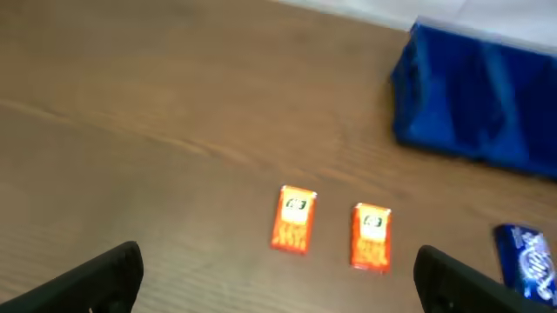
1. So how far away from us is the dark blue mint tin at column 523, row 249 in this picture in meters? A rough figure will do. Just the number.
0.28
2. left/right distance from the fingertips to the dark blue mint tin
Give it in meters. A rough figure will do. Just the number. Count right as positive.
0.24
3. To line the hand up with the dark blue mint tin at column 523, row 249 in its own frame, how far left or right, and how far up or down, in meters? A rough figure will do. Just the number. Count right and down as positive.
[0.24, 0.13]
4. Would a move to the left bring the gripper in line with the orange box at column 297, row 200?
no
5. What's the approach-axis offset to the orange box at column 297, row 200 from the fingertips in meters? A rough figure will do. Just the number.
0.18
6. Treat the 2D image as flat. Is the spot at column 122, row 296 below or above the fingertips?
below
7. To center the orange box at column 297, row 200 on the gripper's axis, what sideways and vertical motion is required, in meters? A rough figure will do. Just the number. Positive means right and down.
[0.01, 0.10]
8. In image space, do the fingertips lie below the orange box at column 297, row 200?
yes
